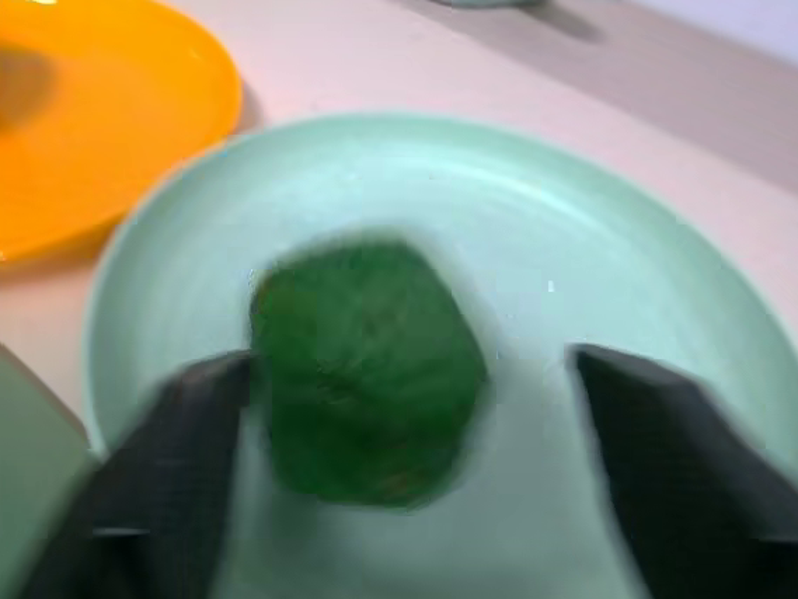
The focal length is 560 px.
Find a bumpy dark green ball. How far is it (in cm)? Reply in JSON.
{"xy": [368, 368], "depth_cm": 10.3}
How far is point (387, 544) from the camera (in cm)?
12.6
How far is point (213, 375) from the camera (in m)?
0.087
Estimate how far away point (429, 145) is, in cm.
22.2
